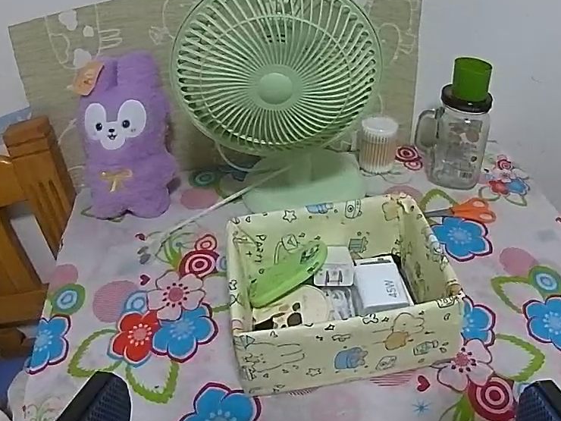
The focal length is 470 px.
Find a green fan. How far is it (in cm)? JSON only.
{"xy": [276, 86], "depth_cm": 42.6}
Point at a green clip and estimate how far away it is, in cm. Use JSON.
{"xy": [289, 275], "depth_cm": 43.8}
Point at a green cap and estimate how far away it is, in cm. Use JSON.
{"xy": [471, 80], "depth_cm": 55.6}
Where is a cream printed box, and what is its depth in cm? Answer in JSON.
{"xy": [346, 347], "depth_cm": 37.9}
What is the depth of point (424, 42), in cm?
64.8
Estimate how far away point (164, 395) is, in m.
0.41
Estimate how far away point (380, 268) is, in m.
0.46
